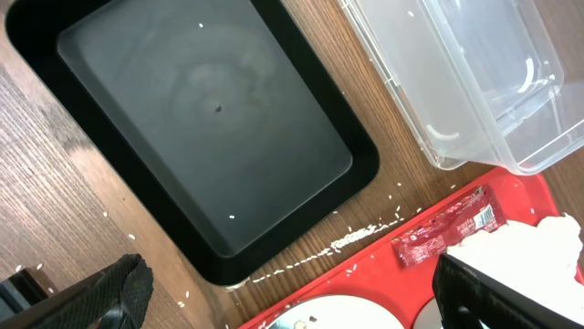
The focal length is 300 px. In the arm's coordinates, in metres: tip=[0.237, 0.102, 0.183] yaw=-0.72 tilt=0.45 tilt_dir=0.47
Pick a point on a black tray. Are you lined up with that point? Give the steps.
Black tray: at (189, 80)
Where the gripper would land: (255, 191)
Error right in the picture ≈ -0.062 m
Error up in the picture ≈ 0.104 m
Picture right, in the arm's axes = (cos(yaw), sin(yaw)) = (cos(-0.72), sin(-0.72)) = (0.752, -0.659)
Picture up, in the arm's axes = (-sin(yaw), cos(yaw)) = (0.659, 0.752)
Move = error right × picture right + error up × picture up = -0.062 × (0.752, -0.659) + 0.104 × (0.659, 0.752) = (0.022, 0.119) m
New position = tip + move = (0.237, 0.102) + (0.022, 0.119) = (0.259, 0.221) m
Length of the move = √(0.022² + 0.119²) = 0.121 m
Lined up (within 0.02 m)? 0.121 ≥ 0.02, so no
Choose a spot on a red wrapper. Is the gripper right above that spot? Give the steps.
Red wrapper: at (473, 215)
Where the gripper would land: (255, 191)
Error right in the picture ≈ 0.234 m
Error up in the picture ≈ -0.027 m
Picture right, in the arm's axes = (cos(yaw), sin(yaw)) = (cos(-0.72), sin(-0.72)) = (0.752, -0.659)
Picture up, in the arm's axes = (-sin(yaw), cos(yaw)) = (0.659, 0.752)
Move = error right × picture right + error up × picture up = 0.234 × (0.752, -0.659) + (-0.027) × (0.659, 0.752) = (0.158, -0.175) m
New position = tip + move = (0.237, 0.102) + (0.158, -0.175) = (0.395, -0.073) m
Length of the move = √(0.158² + (-0.175)²) = 0.236 m
Lined up (within 0.02 m)? 0.236 ≥ 0.02, so no
